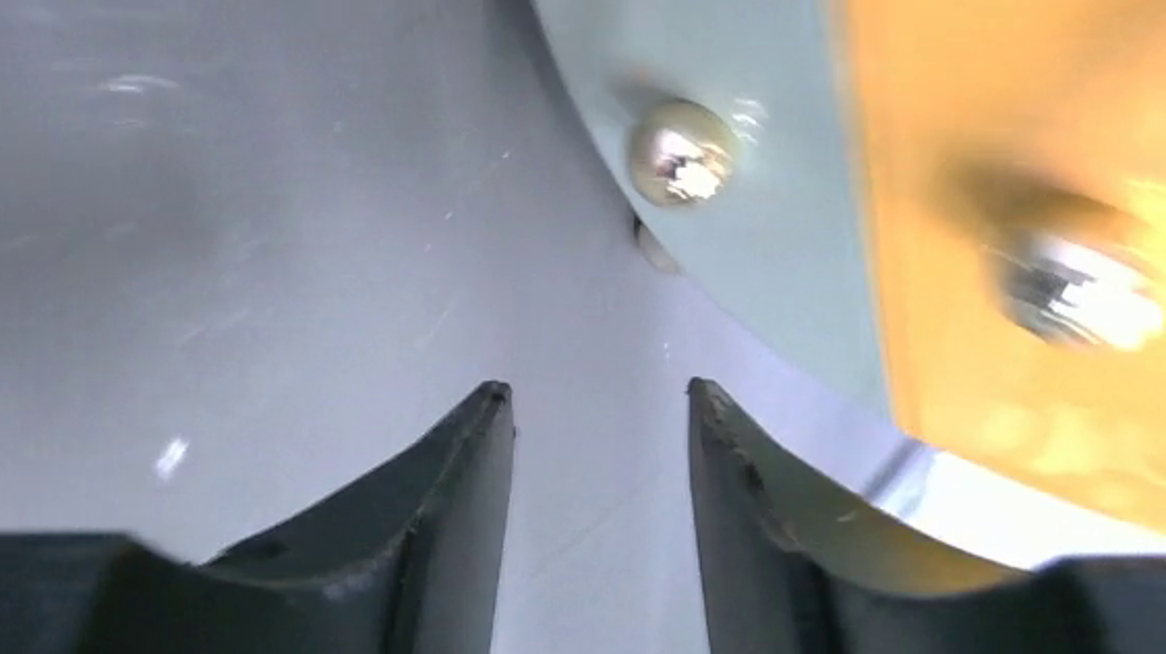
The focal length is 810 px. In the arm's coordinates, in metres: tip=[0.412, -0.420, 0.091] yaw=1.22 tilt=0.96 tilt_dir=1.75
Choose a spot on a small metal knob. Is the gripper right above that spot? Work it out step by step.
Small metal knob: pixel (680, 147)
Where the gripper would land: (361, 294)
Gap right in the picture ≈ 0.032 m
Gap up in the picture ≈ 0.040 m
Picture right, in the arm's axes = (cos(yaw), sin(yaw)) = (cos(1.22), sin(1.22)) = (0.344, 0.939)
Picture up, in the arm's axes = (-sin(yaw), cos(yaw)) = (-0.939, 0.344)
Move = gap right · picture right + gap up · picture up = 0.032 · (0.344, 0.939) + 0.040 · (-0.939, 0.344) = (-0.027, 0.044) m
New position = tip + move = (0.412, -0.420) + (-0.027, 0.044) = (0.385, -0.376) m
Length of the move = √((-0.027)² + 0.044²) = 0.052 m
Lined up (within 0.02 m)? 0.052 ≥ 0.02, so no
